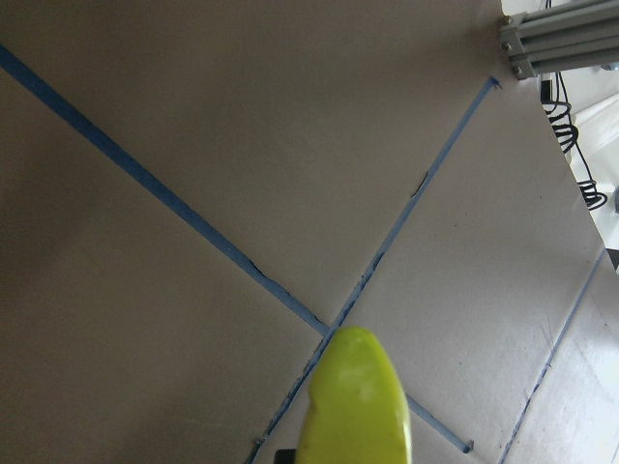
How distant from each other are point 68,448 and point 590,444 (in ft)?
2.841

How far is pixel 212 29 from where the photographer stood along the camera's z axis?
32.1 cm

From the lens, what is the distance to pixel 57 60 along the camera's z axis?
27.0 centimetres

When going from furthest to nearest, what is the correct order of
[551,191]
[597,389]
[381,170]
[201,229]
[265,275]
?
1. [597,389]
2. [551,191]
3. [381,170]
4. [265,275]
5. [201,229]

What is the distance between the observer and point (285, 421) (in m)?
0.404

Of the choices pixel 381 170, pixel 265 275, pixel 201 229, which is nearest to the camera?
pixel 201 229

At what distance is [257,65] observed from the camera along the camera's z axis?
0.344 metres

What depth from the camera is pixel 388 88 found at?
1.383 ft

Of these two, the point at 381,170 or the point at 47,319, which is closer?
the point at 47,319

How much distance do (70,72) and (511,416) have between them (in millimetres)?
660

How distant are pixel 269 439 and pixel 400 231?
0.760 feet

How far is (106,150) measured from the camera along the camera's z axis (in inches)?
11.51

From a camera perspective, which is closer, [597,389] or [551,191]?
[551,191]

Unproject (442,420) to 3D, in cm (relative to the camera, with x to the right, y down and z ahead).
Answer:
(15.9, 22.4, 53.9)

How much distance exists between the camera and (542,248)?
618 mm

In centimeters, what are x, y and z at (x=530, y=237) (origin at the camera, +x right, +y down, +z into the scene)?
(29.3, 0.4, 59.7)

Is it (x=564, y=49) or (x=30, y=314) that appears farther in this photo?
(x=564, y=49)

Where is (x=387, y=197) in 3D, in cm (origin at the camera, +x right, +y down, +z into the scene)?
(7.6, -3.6, 43.9)

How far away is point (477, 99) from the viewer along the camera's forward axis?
1.627ft

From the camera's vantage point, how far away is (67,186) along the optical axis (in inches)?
11.10

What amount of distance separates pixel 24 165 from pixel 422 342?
40.8 centimetres

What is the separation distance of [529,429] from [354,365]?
632 mm

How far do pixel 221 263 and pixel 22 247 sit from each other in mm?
131
